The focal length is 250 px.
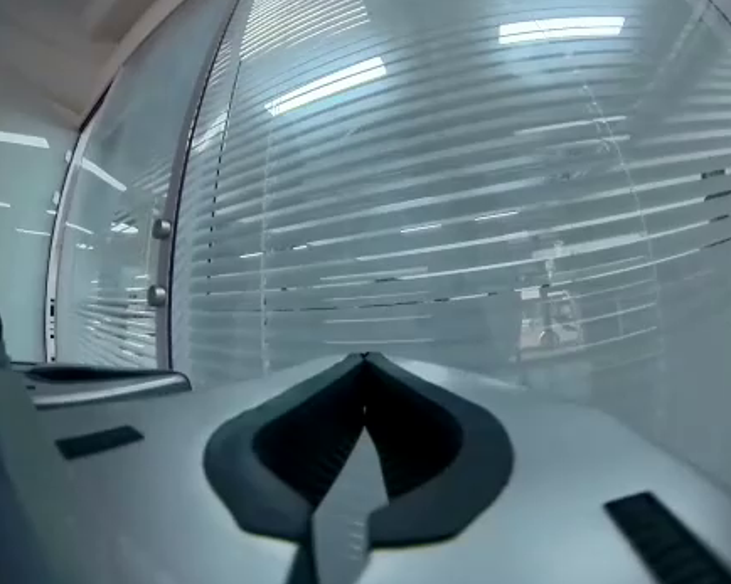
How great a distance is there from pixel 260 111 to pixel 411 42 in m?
0.232

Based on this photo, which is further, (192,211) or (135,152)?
(135,152)

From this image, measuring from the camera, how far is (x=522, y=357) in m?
0.193

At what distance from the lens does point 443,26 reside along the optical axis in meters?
0.198

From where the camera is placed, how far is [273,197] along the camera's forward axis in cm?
27.7

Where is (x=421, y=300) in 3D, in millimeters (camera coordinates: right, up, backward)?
(49, -8, -221)

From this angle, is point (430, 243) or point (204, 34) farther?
point (204, 34)

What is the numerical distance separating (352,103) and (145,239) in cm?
44.3

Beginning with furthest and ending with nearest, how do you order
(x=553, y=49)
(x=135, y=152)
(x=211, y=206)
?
(x=135, y=152) > (x=211, y=206) > (x=553, y=49)

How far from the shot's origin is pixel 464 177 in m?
0.205

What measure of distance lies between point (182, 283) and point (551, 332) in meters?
0.445

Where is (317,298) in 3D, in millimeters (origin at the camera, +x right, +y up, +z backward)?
(-48, -8, -257)

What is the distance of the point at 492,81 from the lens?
18.7cm

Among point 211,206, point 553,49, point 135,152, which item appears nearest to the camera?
point 553,49

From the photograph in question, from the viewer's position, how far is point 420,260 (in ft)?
0.725

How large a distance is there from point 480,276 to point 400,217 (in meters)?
0.089

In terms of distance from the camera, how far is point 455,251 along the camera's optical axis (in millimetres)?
210

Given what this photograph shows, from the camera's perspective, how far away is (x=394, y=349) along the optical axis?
229 mm

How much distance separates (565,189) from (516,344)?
0.453 ft

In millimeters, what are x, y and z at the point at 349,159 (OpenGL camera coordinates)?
(-17, 139, -243)

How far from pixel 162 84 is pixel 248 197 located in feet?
2.052

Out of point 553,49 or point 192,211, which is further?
point 192,211

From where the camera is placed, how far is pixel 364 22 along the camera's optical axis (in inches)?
9.19
